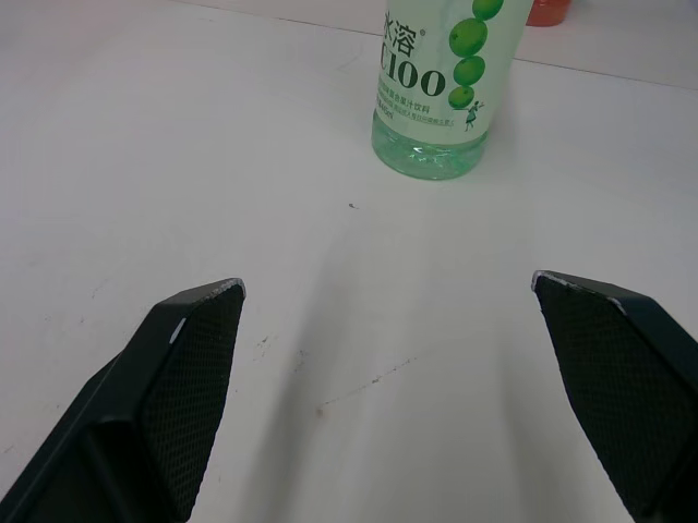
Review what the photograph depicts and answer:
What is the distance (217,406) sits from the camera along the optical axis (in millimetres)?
82

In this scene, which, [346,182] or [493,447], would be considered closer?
[493,447]

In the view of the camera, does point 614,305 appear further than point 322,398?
No

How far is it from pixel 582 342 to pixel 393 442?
0.254 feet

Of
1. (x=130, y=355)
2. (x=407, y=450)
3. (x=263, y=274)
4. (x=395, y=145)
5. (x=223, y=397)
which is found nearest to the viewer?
(x=130, y=355)

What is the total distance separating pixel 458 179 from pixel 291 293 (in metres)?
0.111

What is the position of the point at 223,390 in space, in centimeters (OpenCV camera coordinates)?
(-2.6, 2.8, 8.7)

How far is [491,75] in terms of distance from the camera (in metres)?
0.189

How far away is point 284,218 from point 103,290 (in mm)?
80

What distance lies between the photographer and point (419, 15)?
0.558 ft

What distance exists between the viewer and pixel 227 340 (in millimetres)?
90

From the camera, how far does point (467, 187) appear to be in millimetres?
221

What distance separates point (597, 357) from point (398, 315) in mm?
95

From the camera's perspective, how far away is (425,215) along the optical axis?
20.6 cm

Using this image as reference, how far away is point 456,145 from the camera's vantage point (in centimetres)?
21.3

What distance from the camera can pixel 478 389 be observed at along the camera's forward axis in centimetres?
15.0

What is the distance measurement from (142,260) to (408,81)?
13.9cm

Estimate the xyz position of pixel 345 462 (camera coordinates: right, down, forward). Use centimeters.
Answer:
(-0.2, 6.5, 13.4)

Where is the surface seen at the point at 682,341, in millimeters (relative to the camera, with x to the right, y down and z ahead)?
(51, 13, 65)

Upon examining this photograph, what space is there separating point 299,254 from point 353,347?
0.049 meters

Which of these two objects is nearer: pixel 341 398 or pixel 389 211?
pixel 341 398

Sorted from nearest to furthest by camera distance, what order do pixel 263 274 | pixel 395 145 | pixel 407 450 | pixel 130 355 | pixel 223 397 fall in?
pixel 130 355 → pixel 223 397 → pixel 407 450 → pixel 263 274 → pixel 395 145

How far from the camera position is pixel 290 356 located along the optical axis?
155 millimetres
